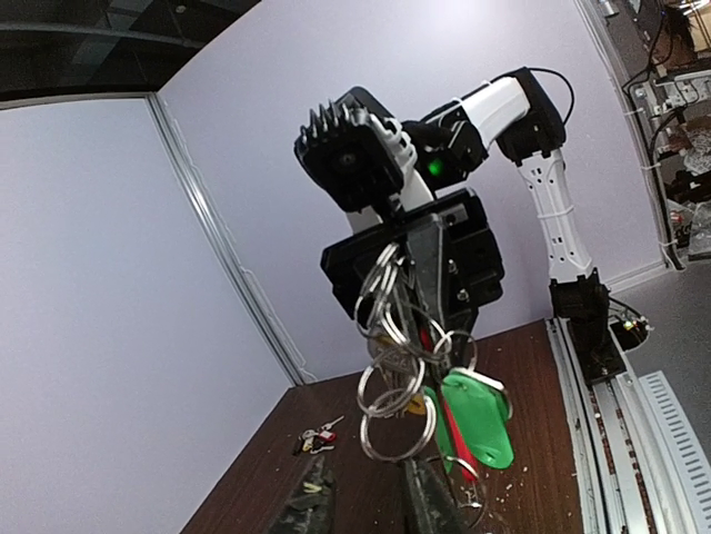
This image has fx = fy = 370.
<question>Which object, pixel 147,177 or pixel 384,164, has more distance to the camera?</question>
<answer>pixel 147,177</answer>
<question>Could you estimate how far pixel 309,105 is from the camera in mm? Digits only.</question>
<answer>768</answer>
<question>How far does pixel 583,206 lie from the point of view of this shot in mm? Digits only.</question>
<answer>672</answer>
